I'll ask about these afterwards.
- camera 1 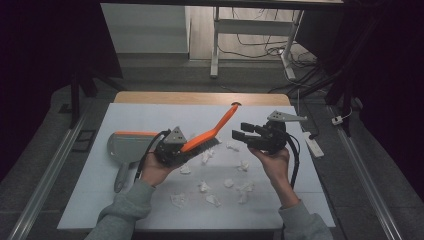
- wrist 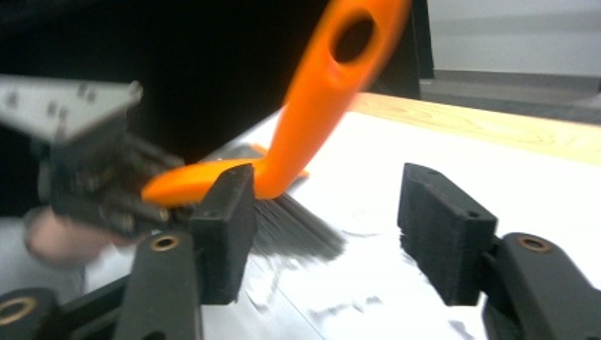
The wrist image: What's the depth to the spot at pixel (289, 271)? 32.9 centimeters.
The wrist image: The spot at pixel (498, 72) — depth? 164.2 centimeters.
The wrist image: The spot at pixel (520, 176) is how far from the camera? 32.2 centimeters.
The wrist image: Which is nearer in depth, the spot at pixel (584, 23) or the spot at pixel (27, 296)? The spot at pixel (27, 296).
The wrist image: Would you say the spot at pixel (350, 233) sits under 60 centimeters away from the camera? Yes.
